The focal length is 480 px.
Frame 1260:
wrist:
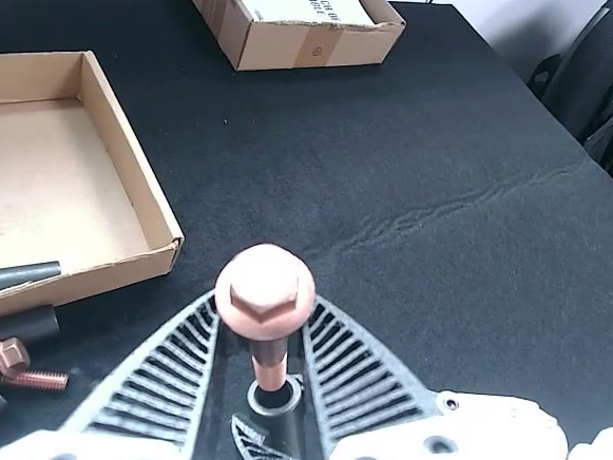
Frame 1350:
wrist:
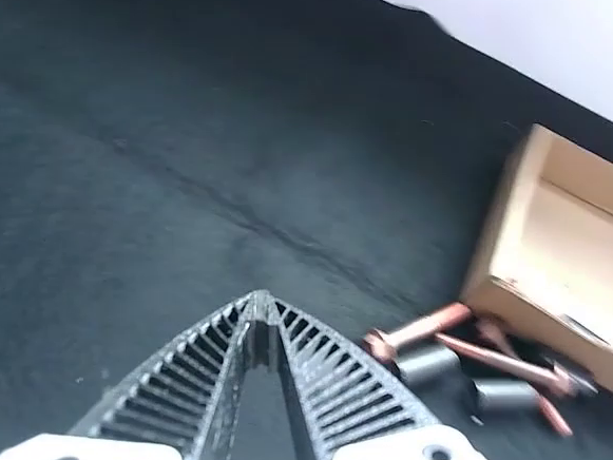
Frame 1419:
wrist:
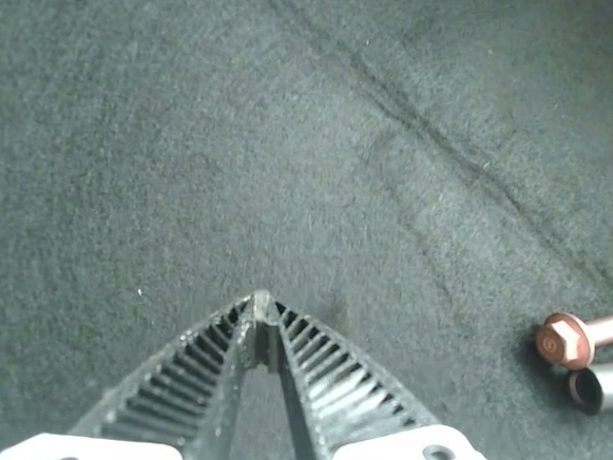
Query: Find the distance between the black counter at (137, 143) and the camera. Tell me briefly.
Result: About 16.8 cm from the camera.
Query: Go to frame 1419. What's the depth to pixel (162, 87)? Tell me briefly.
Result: Close to 17.7 cm.
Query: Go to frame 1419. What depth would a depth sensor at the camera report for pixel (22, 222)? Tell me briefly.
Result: Depth: 15.1 cm.
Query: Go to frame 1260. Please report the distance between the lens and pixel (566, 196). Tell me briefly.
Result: Looks like 49.9 cm.
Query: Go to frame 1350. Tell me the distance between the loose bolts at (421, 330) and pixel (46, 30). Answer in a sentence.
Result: I'd say 31.5 cm.
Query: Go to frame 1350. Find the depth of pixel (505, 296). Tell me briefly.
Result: 26.0 cm or so.
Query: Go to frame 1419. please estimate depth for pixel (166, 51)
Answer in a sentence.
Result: It's about 18.3 cm away.
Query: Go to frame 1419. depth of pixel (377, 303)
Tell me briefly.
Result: Somewhere near 16.6 cm.
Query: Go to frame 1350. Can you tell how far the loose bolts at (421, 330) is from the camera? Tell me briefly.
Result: Estimated at 26.1 cm.
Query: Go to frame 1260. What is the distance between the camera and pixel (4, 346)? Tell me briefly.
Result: Roughly 22.2 cm from the viewpoint.
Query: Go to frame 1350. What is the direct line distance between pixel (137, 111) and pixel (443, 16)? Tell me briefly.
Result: Just about 31.4 cm.
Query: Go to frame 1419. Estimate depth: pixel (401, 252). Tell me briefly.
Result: 17.5 cm from the camera.
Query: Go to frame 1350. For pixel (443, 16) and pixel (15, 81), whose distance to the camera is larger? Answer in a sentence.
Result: It's pixel (443, 16).
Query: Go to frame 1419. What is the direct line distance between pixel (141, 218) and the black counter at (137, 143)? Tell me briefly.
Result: Somewhere around 2.8 cm.
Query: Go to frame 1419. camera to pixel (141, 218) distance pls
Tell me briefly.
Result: 16.0 cm.
